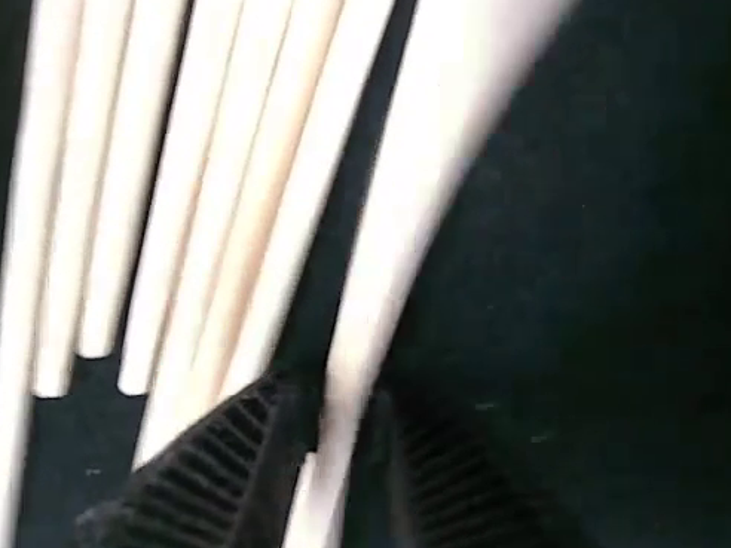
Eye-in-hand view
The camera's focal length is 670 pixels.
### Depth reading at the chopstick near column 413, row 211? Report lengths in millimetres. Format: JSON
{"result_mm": 104}

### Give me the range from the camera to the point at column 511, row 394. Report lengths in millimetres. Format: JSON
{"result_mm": 121}

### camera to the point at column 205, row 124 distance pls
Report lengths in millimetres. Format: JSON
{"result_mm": 99}

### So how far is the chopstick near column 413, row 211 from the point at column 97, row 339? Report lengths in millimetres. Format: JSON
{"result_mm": 61}

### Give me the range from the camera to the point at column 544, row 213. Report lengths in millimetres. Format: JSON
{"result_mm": 103}

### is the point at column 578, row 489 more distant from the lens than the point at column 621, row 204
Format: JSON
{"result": true}

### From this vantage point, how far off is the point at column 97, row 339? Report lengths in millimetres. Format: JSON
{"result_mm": 120}

